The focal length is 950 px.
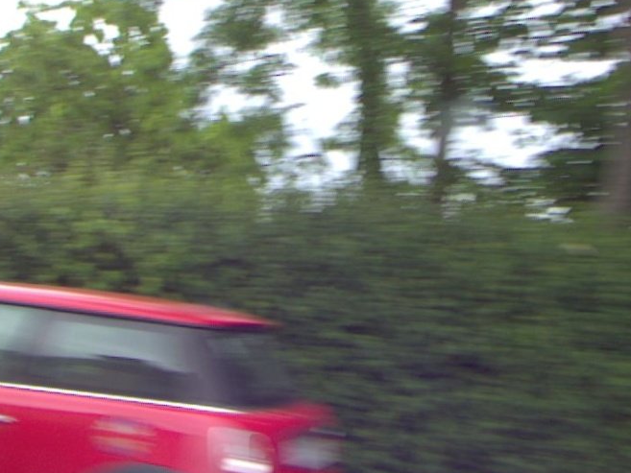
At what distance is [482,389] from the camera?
23.5 ft

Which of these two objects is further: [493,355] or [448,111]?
[448,111]

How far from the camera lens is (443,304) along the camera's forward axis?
295 inches

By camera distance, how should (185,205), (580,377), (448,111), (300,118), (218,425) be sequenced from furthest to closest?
1. (300,118)
2. (448,111)
3. (185,205)
4. (580,377)
5. (218,425)

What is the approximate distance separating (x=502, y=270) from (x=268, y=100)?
23.6 ft

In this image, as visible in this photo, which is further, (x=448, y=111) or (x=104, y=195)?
(x=448, y=111)

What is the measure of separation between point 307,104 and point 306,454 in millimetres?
8884

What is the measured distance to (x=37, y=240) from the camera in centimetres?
851

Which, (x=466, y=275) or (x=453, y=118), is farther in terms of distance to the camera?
(x=453, y=118)

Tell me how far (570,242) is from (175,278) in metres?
3.17

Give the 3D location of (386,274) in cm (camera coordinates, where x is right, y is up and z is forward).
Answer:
(54, -29, 737)

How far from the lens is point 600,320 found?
6.88 meters

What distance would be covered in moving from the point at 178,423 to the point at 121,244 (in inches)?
178

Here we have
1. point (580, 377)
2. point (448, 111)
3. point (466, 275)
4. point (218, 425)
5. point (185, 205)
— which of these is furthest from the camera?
point (448, 111)

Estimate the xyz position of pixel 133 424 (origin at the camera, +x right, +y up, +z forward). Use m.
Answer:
(-0.78, -0.77, 3.95)

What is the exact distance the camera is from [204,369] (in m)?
4.06

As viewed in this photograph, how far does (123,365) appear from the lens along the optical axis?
164 inches

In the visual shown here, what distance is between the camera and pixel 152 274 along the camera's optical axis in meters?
7.82

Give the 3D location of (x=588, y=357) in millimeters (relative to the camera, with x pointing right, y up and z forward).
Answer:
(1891, -821, 6740)

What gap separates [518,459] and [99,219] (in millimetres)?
3945

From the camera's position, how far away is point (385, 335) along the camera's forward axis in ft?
24.8

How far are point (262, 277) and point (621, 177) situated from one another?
3.03 meters

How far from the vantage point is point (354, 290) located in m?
7.60
